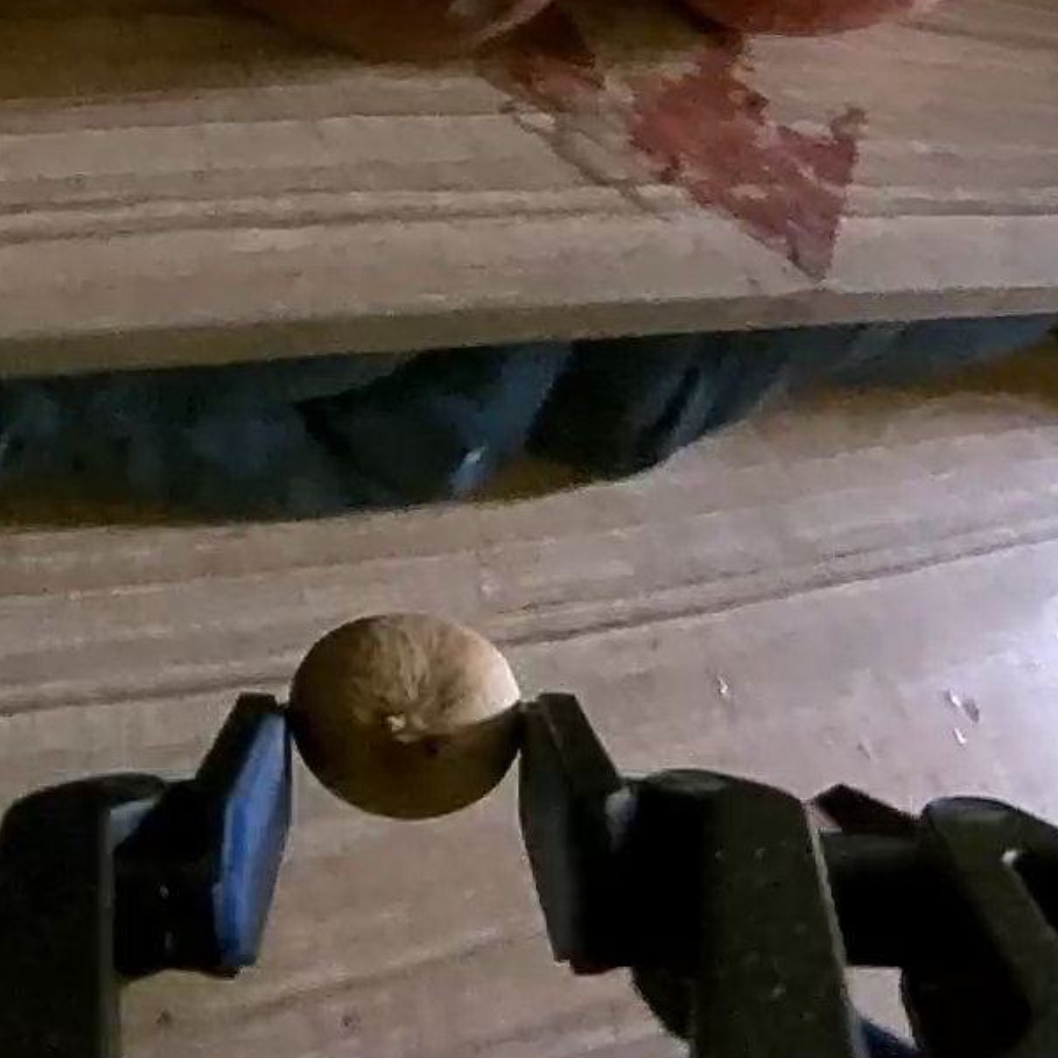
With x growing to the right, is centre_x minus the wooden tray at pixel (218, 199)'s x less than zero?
no
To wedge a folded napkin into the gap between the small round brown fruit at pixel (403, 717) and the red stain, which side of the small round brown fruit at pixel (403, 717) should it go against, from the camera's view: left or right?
right
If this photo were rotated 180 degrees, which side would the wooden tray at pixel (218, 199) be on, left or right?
right
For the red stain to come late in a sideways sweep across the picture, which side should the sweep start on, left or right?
left
